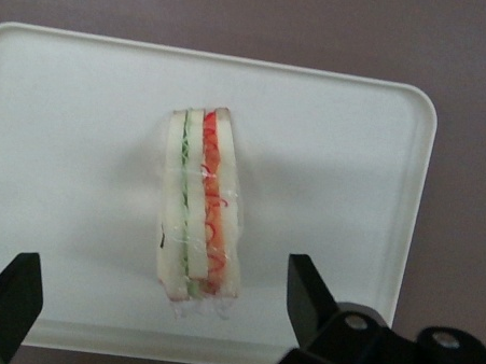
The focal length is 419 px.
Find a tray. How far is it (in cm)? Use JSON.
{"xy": [45, 143], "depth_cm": 34.4}
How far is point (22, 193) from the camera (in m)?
0.35
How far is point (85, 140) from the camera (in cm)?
34.6
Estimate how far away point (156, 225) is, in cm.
35.8
